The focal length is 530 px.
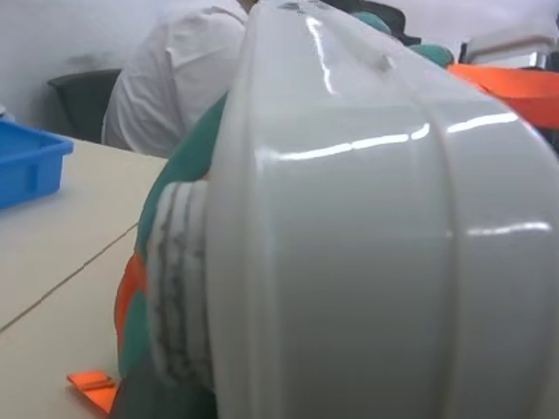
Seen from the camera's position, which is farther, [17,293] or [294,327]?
[17,293]

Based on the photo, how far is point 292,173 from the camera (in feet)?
0.18

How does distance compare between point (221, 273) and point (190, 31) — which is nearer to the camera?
point (221, 273)

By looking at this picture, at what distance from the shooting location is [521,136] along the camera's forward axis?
61 millimetres

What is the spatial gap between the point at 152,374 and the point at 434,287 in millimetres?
38

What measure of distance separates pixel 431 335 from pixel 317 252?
0.046 ft

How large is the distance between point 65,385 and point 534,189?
1.132 feet

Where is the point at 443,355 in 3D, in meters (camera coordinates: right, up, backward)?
(0.016, -0.015, -0.053)

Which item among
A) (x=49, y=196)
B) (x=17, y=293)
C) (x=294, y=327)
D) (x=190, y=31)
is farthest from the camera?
(x=190, y=31)

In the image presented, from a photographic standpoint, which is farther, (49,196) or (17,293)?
(49,196)

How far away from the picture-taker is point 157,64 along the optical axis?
1.00 m

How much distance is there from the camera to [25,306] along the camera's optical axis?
40.3cm

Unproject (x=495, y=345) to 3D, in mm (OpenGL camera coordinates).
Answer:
(22, -14, -53)

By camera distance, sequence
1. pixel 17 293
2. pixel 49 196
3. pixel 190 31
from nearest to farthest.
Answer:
pixel 17 293 < pixel 49 196 < pixel 190 31

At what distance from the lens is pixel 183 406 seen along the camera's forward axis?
0.06 meters

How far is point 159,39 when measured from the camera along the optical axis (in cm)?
100.7

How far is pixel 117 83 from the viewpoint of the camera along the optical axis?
1.05m

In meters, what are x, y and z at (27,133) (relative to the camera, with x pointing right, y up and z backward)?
(-0.307, 0.093, -0.628)

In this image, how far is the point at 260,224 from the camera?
5.3cm

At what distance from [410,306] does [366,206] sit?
0.01 meters

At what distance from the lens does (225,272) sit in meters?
0.06
